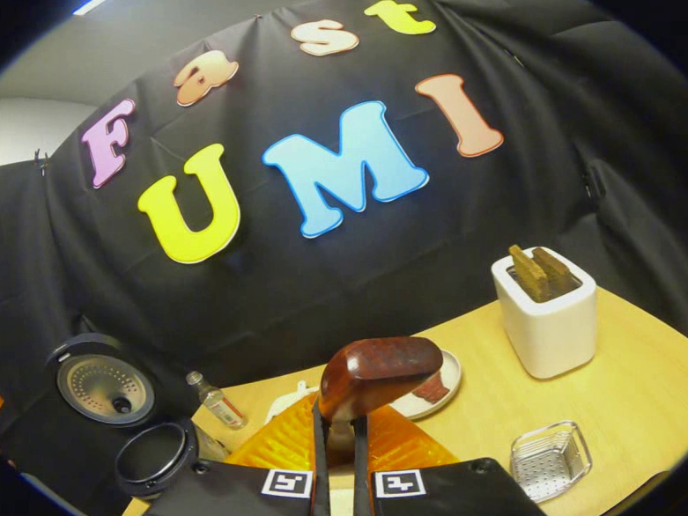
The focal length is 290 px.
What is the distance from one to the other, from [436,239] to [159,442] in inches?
30.89

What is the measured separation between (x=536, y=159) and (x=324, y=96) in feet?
2.045

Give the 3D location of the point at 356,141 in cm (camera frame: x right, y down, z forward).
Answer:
(3.2, -33.9, 67.3)

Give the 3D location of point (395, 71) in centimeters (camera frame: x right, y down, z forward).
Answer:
(14.6, -59.9, 62.8)

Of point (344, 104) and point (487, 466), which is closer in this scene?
point (487, 466)

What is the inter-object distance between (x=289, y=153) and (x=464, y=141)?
463mm

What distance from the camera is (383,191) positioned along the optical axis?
27.20 inches

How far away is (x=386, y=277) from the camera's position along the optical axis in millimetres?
727

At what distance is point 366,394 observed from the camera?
0.248 feet

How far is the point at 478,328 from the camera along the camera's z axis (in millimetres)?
570

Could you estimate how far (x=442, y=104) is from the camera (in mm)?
635

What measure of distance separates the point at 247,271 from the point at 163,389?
1.399 feet

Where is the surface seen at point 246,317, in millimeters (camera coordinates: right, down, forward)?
(-280, 191, 766)

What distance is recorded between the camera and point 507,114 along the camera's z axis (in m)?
0.617

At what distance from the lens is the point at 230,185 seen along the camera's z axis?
27.80 inches

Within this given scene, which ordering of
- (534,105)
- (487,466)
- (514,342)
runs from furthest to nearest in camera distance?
(534,105) > (514,342) > (487,466)

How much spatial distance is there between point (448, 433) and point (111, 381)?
57.5 cm

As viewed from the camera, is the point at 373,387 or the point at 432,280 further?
the point at 432,280

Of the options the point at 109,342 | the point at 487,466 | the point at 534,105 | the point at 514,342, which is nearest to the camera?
the point at 487,466

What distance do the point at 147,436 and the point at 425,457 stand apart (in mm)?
538

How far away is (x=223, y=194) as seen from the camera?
703 millimetres

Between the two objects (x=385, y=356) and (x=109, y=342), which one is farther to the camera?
(x=109, y=342)

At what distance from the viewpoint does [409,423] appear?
98 mm
